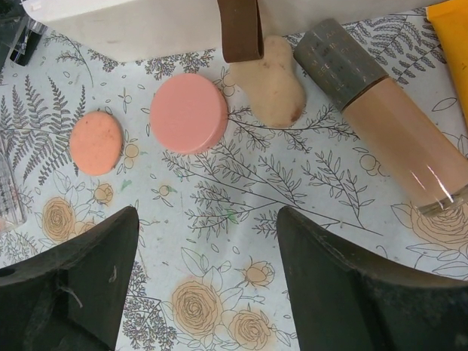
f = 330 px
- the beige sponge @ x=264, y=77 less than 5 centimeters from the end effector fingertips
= nope
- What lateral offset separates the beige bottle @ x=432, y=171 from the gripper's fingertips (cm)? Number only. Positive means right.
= +11.0
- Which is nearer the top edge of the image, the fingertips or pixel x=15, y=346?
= the fingertips
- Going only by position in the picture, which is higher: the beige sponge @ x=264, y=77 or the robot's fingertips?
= the beige sponge @ x=264, y=77
